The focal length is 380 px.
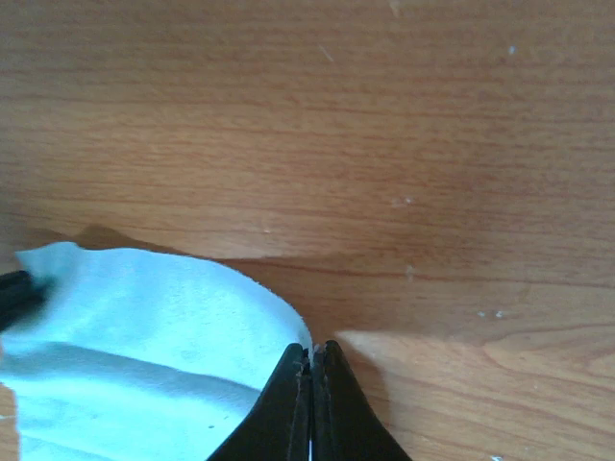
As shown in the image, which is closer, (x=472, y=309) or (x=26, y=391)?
(x=472, y=309)

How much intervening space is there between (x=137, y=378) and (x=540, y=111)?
5.35 inches

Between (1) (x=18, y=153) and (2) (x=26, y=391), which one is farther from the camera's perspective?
(2) (x=26, y=391)

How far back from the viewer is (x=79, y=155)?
0.105 metres

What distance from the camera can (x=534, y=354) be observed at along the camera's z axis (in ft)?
0.322

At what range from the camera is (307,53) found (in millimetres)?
88

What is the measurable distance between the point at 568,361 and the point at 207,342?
0.100m

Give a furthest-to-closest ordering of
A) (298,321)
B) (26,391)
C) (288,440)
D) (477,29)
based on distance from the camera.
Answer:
(26,391) → (298,321) → (477,29) → (288,440)

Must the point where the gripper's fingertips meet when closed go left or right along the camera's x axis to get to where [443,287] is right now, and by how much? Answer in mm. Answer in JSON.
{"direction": "right", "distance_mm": 34}

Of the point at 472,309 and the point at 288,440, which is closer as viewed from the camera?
the point at 288,440

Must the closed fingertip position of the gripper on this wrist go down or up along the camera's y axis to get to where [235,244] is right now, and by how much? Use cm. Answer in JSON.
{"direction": "up", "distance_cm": 2.8}

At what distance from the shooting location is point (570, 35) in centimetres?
7.8

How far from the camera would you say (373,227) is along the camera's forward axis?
9.6cm

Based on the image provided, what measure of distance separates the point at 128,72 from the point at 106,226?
0.044 meters

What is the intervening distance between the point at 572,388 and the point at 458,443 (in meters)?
0.035

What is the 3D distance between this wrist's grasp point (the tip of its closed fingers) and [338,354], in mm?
14

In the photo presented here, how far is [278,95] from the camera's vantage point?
9.1cm

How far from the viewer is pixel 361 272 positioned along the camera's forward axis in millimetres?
100

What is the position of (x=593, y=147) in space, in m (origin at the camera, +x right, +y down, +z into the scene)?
(0.064, -0.018, 0.082)

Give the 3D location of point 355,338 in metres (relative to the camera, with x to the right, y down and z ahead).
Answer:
(0.014, 0.031, 0.106)

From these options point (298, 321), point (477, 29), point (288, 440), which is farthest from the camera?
point (298, 321)

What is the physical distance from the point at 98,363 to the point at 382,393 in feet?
0.302

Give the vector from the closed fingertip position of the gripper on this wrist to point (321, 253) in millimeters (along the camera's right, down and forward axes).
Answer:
(2, -26, 5)

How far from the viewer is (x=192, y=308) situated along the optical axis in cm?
11.1

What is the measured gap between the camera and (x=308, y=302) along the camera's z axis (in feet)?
0.346

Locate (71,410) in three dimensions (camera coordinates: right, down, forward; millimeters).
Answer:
(-84, 65, 132)

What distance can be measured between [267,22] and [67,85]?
0.189 ft
